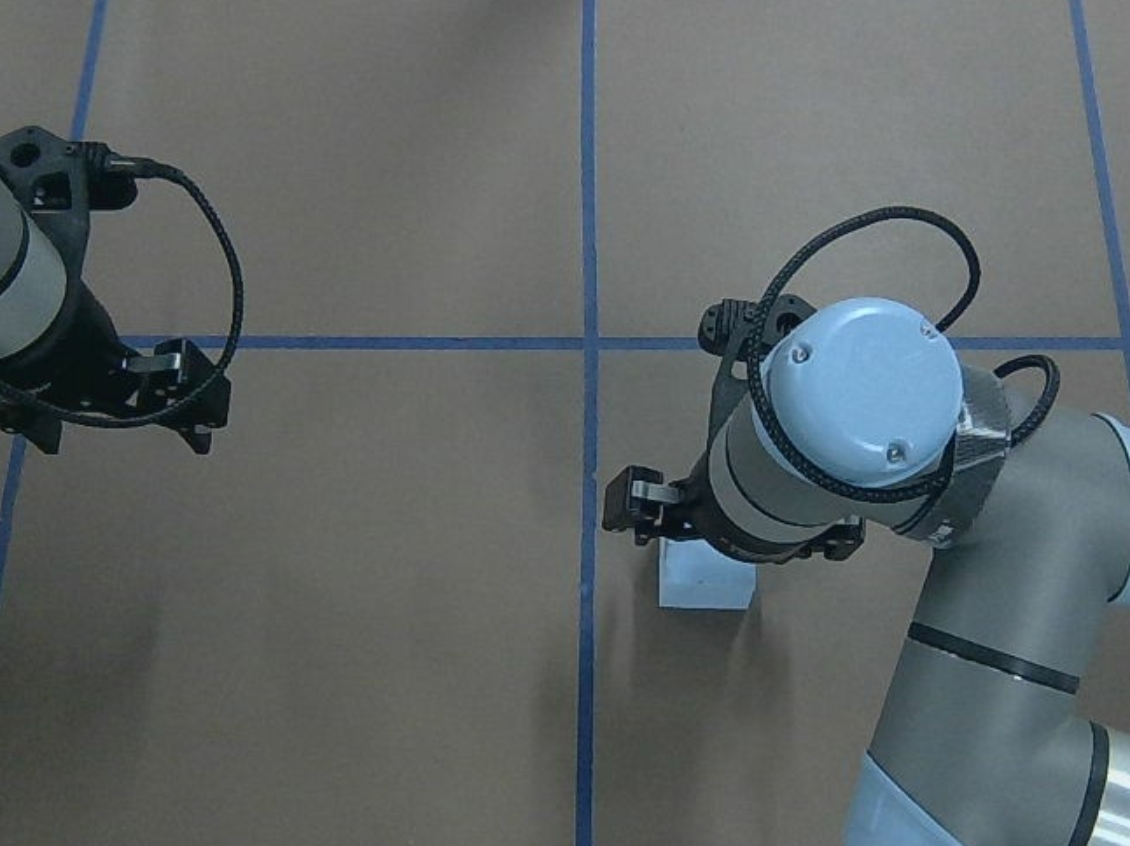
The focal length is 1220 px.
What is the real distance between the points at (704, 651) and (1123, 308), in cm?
41.4
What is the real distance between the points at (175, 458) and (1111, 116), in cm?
76.7
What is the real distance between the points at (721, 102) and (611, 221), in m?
0.142
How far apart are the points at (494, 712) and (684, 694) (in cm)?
12.6
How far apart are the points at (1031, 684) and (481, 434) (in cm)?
46.9
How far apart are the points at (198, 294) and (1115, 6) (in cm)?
77.8
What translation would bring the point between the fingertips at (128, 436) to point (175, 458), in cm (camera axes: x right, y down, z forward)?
-1.4, 1.1, 11.9
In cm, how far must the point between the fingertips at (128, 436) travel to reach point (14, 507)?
17.1
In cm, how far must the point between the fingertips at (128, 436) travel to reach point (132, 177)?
18.3
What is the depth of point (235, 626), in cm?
82.2
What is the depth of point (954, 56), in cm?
99.1
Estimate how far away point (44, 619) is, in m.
0.824
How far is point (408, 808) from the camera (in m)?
0.782
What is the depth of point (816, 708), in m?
0.805
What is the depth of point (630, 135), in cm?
97.0
